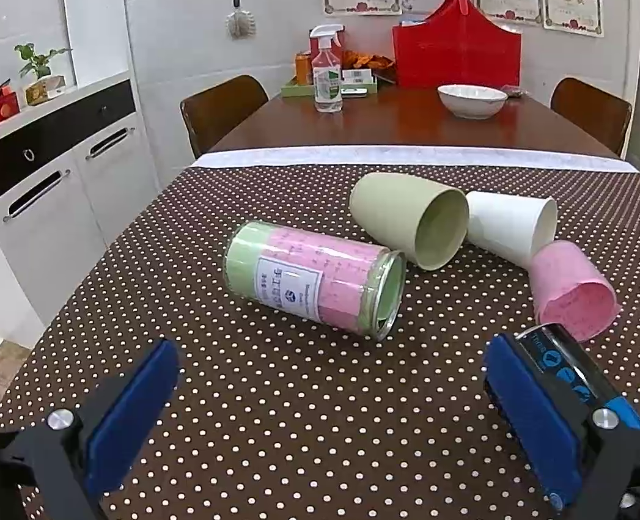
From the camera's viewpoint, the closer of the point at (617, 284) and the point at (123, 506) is the point at (123, 506).
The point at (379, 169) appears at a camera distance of 21.9 in.
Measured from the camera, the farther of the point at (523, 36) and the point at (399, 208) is the point at (523, 36).
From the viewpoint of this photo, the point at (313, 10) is 45.1 in away.
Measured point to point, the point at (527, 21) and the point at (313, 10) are 32.0 in apart.
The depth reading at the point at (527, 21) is 40.6 in.
